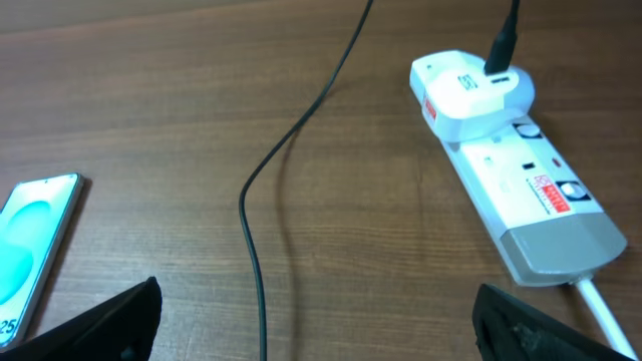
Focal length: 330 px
Question: How far the fingers are from the phone, in cm? Roughly is fine. Answer in JSON.
Answer: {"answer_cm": 30}

